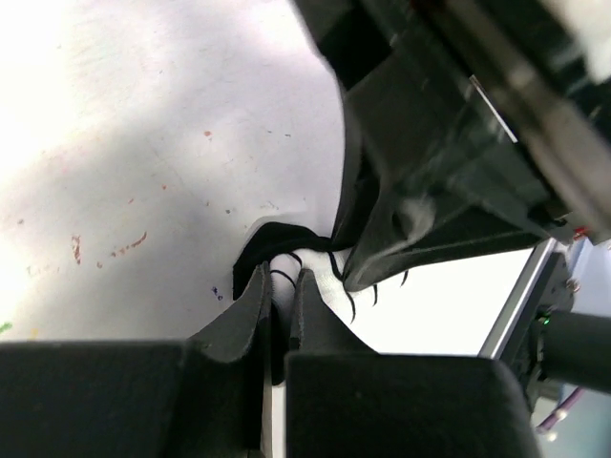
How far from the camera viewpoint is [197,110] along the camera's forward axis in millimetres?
144

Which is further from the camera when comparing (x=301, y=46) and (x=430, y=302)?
(x=430, y=302)

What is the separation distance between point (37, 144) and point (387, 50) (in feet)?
0.343

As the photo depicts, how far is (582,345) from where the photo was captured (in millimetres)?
296

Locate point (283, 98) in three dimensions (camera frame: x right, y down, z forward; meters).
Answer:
(-0.010, -0.060, 0.170)

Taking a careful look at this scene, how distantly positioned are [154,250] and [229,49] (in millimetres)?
87

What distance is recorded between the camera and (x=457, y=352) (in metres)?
0.270

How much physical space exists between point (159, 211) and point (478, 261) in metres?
0.244

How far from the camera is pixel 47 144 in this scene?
0.113 meters

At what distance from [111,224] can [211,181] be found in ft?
0.132

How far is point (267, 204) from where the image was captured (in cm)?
16.4

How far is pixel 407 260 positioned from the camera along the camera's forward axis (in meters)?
0.145

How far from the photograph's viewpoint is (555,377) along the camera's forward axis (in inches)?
12.39

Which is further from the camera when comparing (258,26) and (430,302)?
(430,302)

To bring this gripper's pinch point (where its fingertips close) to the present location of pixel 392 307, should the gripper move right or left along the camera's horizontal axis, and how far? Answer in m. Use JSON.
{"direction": "right", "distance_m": 0.058}

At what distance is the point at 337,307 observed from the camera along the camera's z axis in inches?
7.52

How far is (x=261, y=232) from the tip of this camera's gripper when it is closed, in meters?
0.025

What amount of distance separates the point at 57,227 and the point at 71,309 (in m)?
0.026

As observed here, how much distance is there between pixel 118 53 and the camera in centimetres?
12.6

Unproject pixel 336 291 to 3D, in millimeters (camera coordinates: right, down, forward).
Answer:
(16, 31, 190)

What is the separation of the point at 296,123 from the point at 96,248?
0.101 m

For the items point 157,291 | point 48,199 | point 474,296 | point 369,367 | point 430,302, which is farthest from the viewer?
point 474,296

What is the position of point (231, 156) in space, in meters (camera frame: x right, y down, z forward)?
(-0.030, -0.031, 0.153)

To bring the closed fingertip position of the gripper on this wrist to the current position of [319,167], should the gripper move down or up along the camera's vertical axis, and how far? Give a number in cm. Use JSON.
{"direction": "up", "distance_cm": 4.9}

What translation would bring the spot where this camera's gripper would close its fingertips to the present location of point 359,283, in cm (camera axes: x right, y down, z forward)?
(2.9, 0.4, 0.7)

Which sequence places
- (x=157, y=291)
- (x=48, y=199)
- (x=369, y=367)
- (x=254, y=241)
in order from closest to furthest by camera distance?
1. (x=369, y=367)
2. (x=48, y=199)
3. (x=157, y=291)
4. (x=254, y=241)
